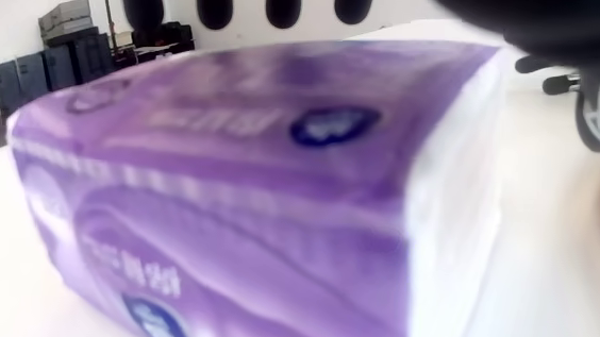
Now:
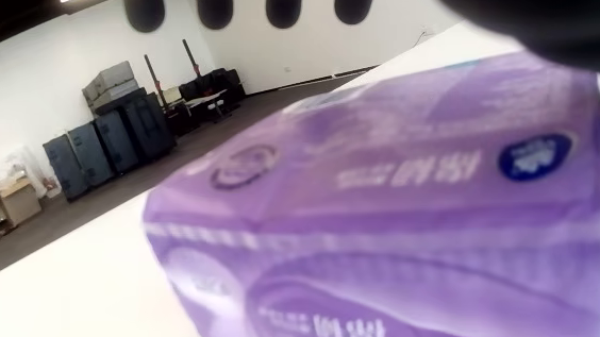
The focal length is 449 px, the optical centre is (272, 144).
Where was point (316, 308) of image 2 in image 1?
[122, 243]
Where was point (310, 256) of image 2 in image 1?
[115, 188]
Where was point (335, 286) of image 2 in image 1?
[135, 223]
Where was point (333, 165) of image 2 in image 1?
[161, 104]
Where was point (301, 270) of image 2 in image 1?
[110, 201]
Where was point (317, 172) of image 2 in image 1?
[145, 109]
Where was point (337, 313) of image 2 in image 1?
[138, 252]
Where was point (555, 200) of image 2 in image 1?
[337, 174]
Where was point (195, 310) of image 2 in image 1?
[44, 232]
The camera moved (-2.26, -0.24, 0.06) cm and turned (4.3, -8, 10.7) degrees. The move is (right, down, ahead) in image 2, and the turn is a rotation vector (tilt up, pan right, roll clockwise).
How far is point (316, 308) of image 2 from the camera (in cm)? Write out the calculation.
Match in image 1: (122, 243)
Lens distortion: too large to triangulate
Estimated depth ≈ 8.7 cm
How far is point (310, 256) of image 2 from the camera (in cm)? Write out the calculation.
Match in image 1: (115, 188)
Lens distortion: too large to triangulate
Estimated depth ≈ 8.2 cm
